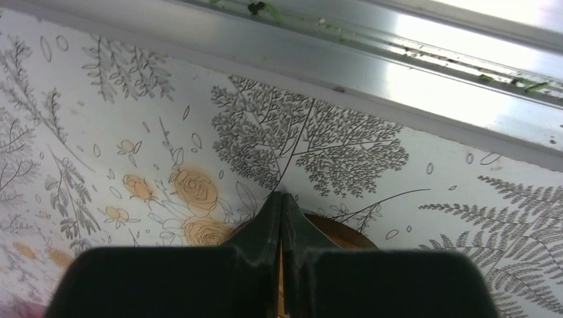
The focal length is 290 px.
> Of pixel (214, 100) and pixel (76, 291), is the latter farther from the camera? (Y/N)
N
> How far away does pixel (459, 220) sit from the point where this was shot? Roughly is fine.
around 14 cm
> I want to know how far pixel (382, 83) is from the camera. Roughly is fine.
around 12 cm
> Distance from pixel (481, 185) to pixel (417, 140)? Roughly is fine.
around 4 cm
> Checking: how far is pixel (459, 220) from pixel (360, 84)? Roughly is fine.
around 8 cm
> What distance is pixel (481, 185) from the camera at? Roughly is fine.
around 12 cm
